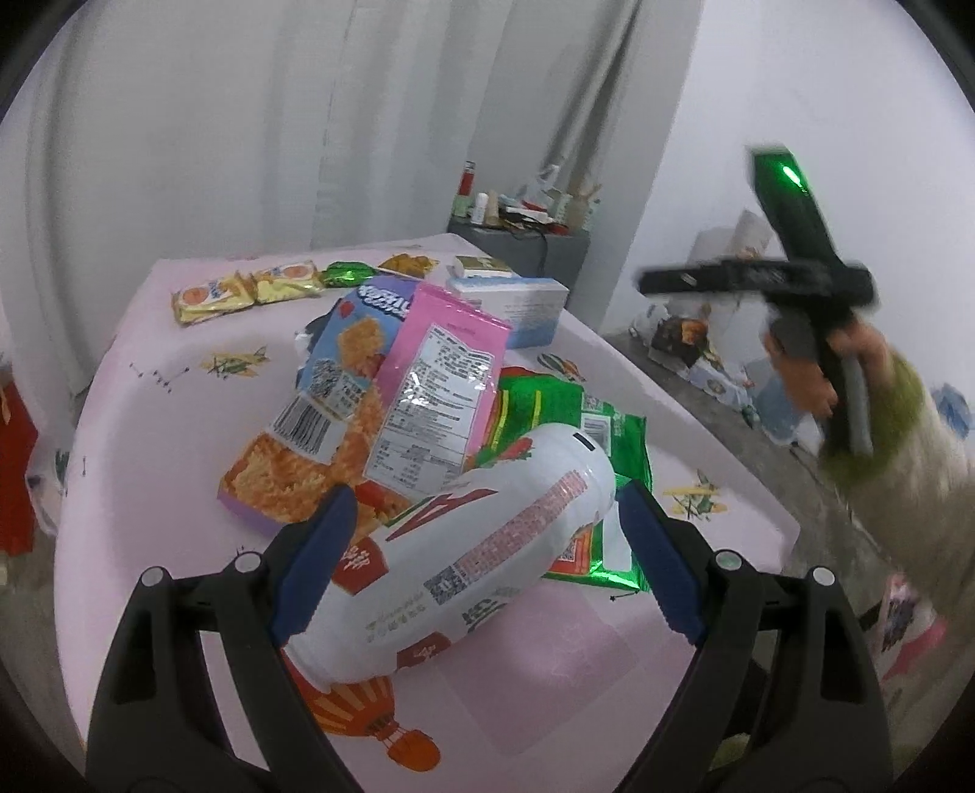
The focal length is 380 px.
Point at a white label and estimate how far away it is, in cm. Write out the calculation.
Pixel: (418, 450)
Opposite edges: (395, 399), (469, 432)
Size in the image = sqrt((469 - 395)^2 + (432 - 399)^2) = 81 px
Physical size: about 5.1 cm
Distance = focal length * physical size / size in the image = 380 * 5.1 / 81 = 23.9 cm
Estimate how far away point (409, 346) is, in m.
0.24
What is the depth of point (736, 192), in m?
1.34
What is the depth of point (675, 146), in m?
1.10
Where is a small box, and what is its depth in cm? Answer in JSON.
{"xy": [529, 304], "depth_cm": 35.8}
